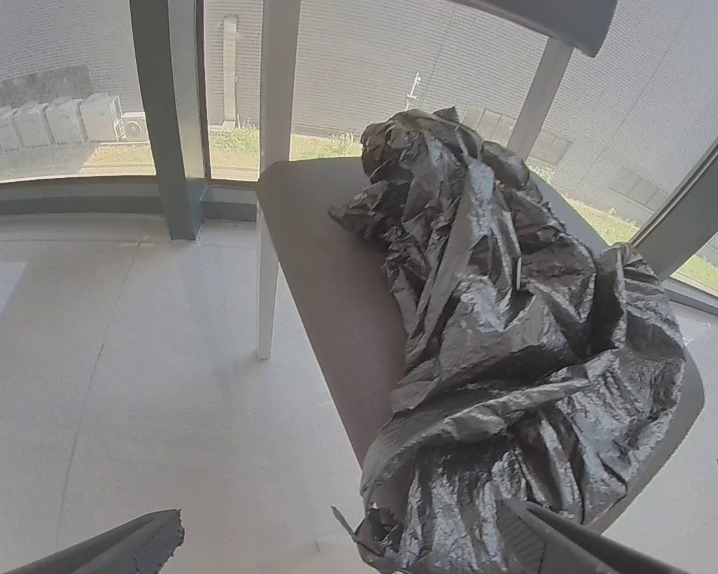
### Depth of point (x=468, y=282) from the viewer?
~6.5 inches

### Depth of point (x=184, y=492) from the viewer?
~17.6 inches

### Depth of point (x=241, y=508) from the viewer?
~18.0 inches

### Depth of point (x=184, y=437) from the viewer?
~19.8 inches

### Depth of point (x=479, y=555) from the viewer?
~4.1 inches

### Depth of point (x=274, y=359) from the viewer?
~25.1 inches

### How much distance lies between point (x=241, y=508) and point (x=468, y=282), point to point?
~20.6 inches

